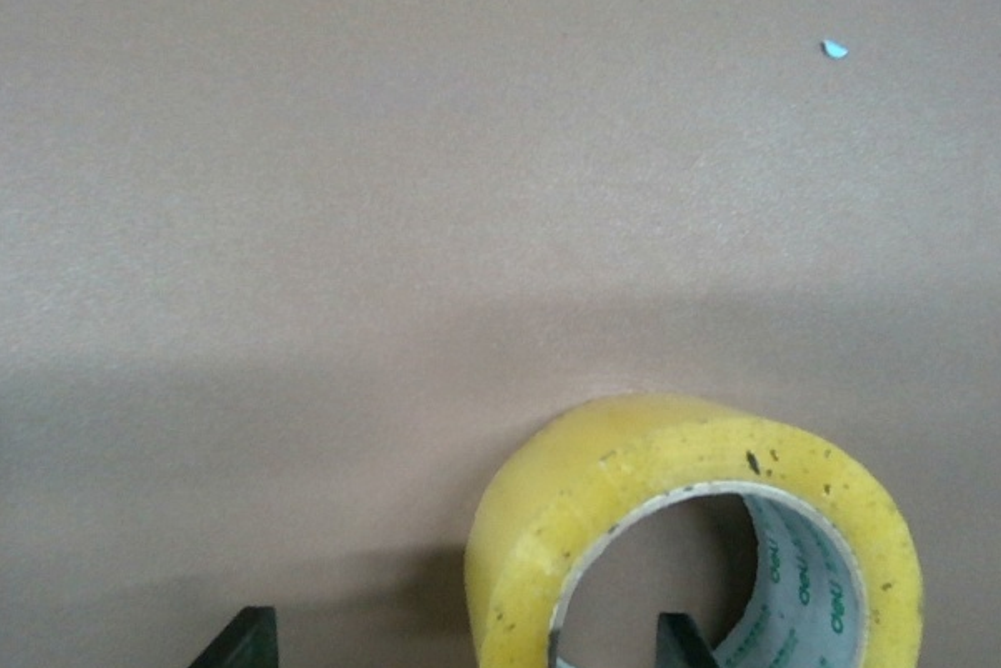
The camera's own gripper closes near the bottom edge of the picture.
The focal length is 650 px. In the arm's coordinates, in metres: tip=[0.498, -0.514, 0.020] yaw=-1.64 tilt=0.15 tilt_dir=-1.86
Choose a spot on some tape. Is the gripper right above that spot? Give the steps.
Tape: at (826, 637)
Going straight down, the gripper lands at: (467, 647)
Error right in the image ≈ 0.089 m
Error up in the image ≈ 0.002 m
Image right, in the arm's axes = (cos(yaw), sin(yaw)) = (cos(-1.64), sin(-1.64)) = (-0.069, -0.998)
Image up, in the arm's axes = (-sin(yaw), cos(yaw)) = (0.998, -0.069)
Move = error right × image right + error up × image up = 0.089 × (-0.069, -0.998) + 0.002 × (0.998, -0.069) = (-0.004, -0.089) m
Goal = tip + move = (0.498, -0.514) + (-0.004, -0.089) = (0.494, -0.603) m
Distance to move = √((-0.004)² + (-0.089)²) = 0.089 m
Lined up (within 0.02 m)? 0.089 ≥ 0.02, so no
